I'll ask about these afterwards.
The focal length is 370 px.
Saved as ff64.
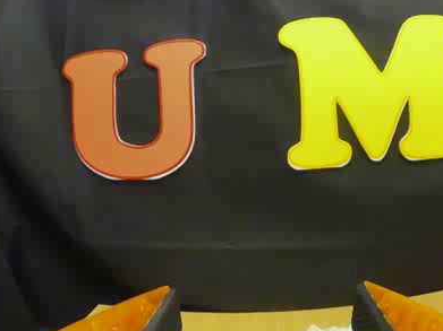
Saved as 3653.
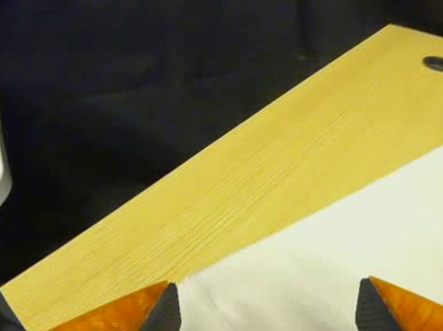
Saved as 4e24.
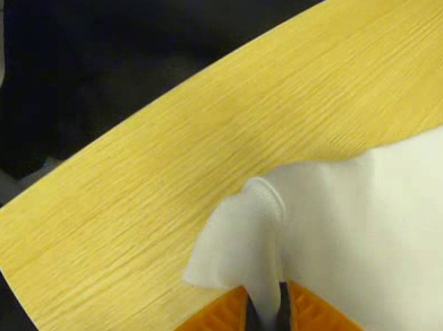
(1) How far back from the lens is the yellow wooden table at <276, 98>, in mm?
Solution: 252 mm
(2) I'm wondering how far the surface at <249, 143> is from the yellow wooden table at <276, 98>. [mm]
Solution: 45 mm
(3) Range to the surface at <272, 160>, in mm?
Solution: 229 mm
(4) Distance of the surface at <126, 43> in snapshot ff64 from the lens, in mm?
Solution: 646 mm
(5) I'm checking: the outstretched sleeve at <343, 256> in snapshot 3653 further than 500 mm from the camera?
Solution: no
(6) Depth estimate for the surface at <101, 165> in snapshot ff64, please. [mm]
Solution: 676 mm
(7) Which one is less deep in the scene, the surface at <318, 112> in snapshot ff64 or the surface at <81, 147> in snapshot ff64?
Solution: the surface at <318, 112> in snapshot ff64
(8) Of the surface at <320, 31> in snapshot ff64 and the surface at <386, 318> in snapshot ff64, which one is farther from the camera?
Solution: the surface at <320, 31> in snapshot ff64
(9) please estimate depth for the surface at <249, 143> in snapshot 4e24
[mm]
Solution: 236 mm
